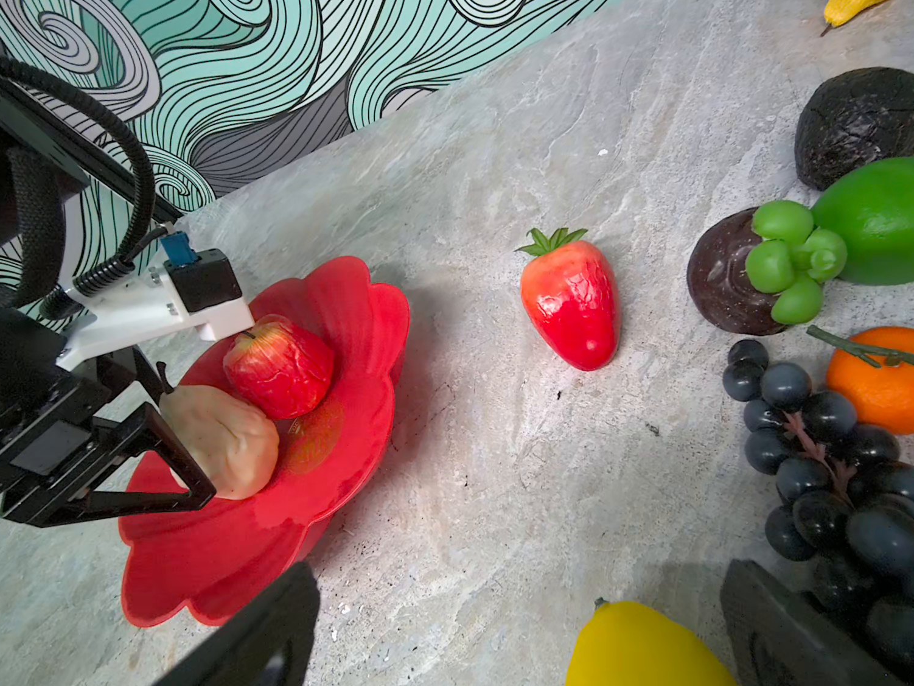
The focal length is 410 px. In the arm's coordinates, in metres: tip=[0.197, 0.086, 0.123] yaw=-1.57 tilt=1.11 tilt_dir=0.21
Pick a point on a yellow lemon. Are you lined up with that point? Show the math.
Yellow lemon: pixel (638, 666)
Where the gripper would land, going straight down: (600, 610)
Offset right in the picture ≈ 0.014 m
Offset up in the picture ≈ -0.016 m
Picture right, in the arm's axes = (cos(yaw), sin(yaw)) = (cos(-1.57), sin(-1.57)) = (0.001, -1.000)
Picture up, in the arm's axes = (-sin(yaw), cos(yaw)) = (1.000, 0.001)
Move = offset right × picture right + offset up × picture up = 0.014 × (0.001, -1.000) + (-0.016) × (1.000, 0.001) = (-0.016, -0.014) m
New position = tip + move = (0.197, 0.086) + (-0.016, -0.014) = (0.181, 0.072) m
Distance to move = √((-0.016)² + (-0.014)²) = 0.021 m
Lined up (within 0.02 m)? 0.021 ≥ 0.02, so no
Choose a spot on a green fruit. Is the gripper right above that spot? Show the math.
Green fruit: pixel (905, 220)
Where the gripper would land, going straight down: (600, 610)
Offset right in the picture ≈ 0.152 m
Offset up in the picture ≈ 0.131 m
Picture right, in the arm's axes = (cos(yaw), sin(yaw)) = (cos(-1.57), sin(-1.57)) = (0.001, -1.000)
Picture up, in the arm's axes = (-sin(yaw), cos(yaw)) = (1.000, 0.001)
Move = offset right × picture right + offset up × picture up = 0.152 × (0.001, -1.000) + 0.131 × (1.000, 0.001) = (0.131, -0.152) m
New position = tip + move = (0.197, 0.086) + (0.131, -0.152) = (0.328, -0.066) m
Distance to move = √(0.131² + (-0.152)²) = 0.201 m
Lined up (within 0.02 m)? 0.201 ≥ 0.02, so no
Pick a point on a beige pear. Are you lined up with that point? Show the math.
Beige pear: pixel (227, 445)
Where the gripper would land, going straight down: (600, 610)
Offset right in the picture ≈ -0.247 m
Offset up in the picture ≈ 0.098 m
Picture right, in the arm's axes = (cos(yaw), sin(yaw)) = (cos(-1.57), sin(-1.57)) = (0.001, -1.000)
Picture up, in the arm's axes = (-sin(yaw), cos(yaw)) = (1.000, 0.001)
Move = offset right × picture right + offset up × picture up = -0.247 × (0.001, -1.000) + 0.098 × (1.000, 0.001) = (0.098, 0.247) m
New position = tip + move = (0.197, 0.086) + (0.098, 0.247) = (0.295, 0.333) m
Distance to move = √(0.098² + 0.247²) = 0.266 m
Lined up (within 0.02 m)? 0.266 ≥ 0.02, so no
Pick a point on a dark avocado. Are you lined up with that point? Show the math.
Dark avocado: pixel (860, 122)
Where the gripper would land, going straight down: (600, 610)
Offset right in the picture ≈ 0.157 m
Offset up in the picture ≈ 0.188 m
Picture right, in the arm's axes = (cos(yaw), sin(yaw)) = (cos(-1.57), sin(-1.57)) = (0.001, -1.000)
Picture up, in the arm's axes = (-sin(yaw), cos(yaw)) = (1.000, 0.001)
Move = offset right × picture right + offset up × picture up = 0.157 × (0.001, -1.000) + 0.188 × (1.000, 0.001) = (0.188, -0.157) m
New position = tip + move = (0.197, 0.086) + (0.188, -0.157) = (0.385, -0.071) m
Distance to move = √(0.188² + (-0.157)²) = 0.245 m
Lined up (within 0.02 m)? 0.245 ≥ 0.02, so no
